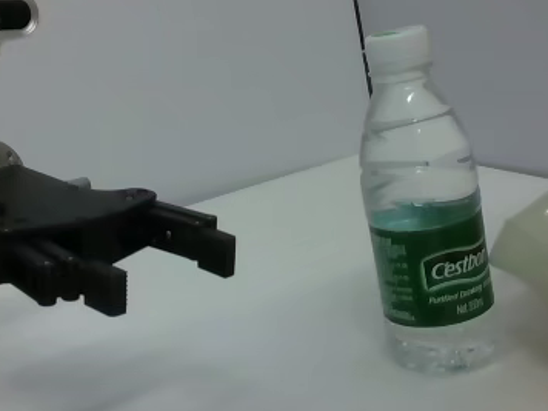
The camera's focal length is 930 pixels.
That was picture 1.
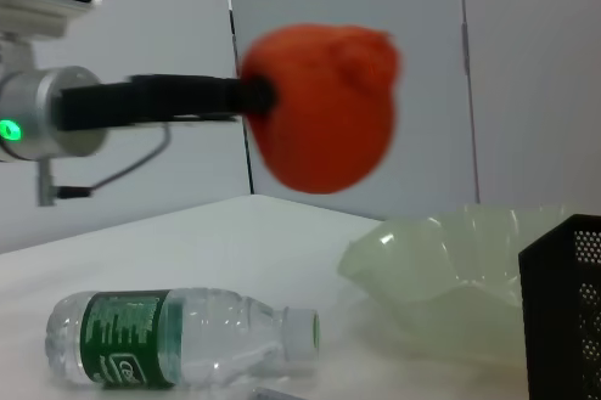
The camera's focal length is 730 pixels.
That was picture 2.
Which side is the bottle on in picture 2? left
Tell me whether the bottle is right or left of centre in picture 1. right
